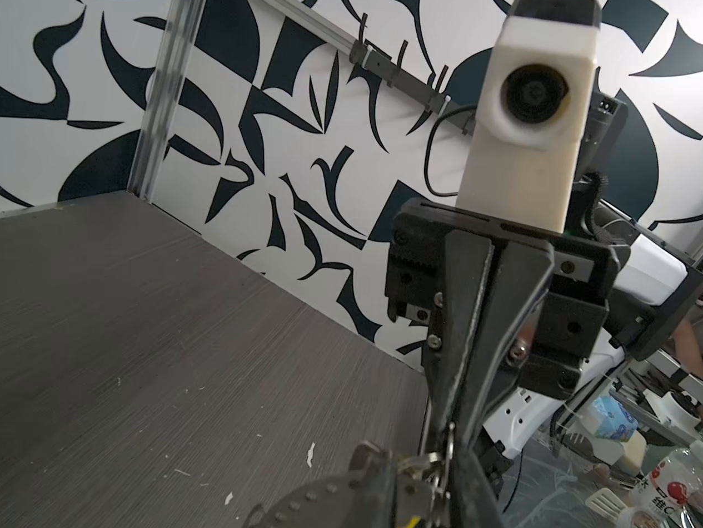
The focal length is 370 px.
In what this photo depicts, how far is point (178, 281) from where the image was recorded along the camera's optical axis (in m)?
0.695

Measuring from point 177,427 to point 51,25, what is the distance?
1.797 ft

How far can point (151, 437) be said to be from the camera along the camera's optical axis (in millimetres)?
471

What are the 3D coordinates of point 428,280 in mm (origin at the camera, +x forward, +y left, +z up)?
(175, -38, -7)

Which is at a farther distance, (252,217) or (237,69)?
(252,217)

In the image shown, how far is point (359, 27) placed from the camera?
2.165ft

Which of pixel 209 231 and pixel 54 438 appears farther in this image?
pixel 209 231

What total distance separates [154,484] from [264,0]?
714 millimetres

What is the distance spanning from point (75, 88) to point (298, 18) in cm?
36.7

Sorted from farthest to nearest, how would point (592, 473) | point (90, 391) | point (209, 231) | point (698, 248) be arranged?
1. point (209, 231)
2. point (592, 473)
3. point (698, 248)
4. point (90, 391)

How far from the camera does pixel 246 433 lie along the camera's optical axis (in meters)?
0.515

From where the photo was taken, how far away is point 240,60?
2.484 ft

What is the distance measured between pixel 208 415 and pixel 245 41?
2.008ft

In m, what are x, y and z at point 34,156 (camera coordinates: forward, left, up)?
(0.686, 0.482, 0.157)

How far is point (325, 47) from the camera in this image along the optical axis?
697mm

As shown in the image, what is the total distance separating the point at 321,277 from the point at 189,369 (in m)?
0.342

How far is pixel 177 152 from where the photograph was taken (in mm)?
861

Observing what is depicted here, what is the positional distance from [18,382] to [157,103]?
0.536 m

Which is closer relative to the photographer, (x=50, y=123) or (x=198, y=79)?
(x=50, y=123)

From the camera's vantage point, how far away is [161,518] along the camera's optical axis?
412mm

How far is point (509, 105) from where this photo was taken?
0.377 ft

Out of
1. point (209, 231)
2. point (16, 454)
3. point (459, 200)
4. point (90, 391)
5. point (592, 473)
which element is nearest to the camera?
point (459, 200)

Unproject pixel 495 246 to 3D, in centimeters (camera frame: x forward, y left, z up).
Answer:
(14.7, -6.1, 0.7)
